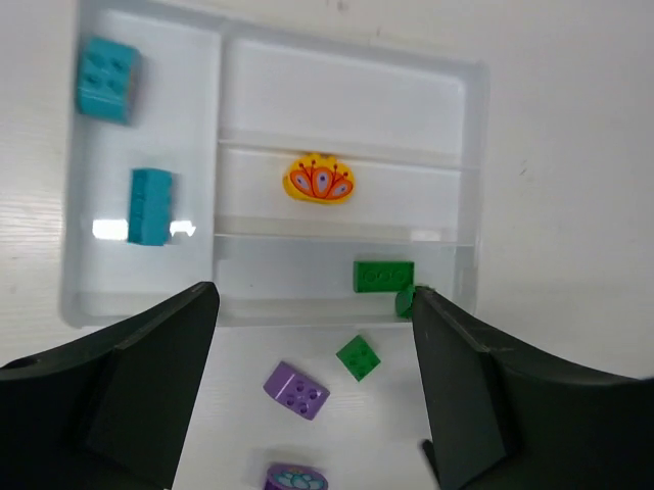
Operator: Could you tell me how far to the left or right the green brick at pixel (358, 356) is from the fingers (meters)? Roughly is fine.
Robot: right: 0.04 meters
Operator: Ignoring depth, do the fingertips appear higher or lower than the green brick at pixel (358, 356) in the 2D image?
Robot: higher
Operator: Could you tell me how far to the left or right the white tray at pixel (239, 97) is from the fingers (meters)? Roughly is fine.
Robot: left: 0.08 meters
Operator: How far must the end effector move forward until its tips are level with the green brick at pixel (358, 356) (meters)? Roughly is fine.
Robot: around 0.09 meters
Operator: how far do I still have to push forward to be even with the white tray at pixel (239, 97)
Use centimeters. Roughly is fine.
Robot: around 26 centimeters
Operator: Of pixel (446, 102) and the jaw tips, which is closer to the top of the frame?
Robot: pixel (446, 102)
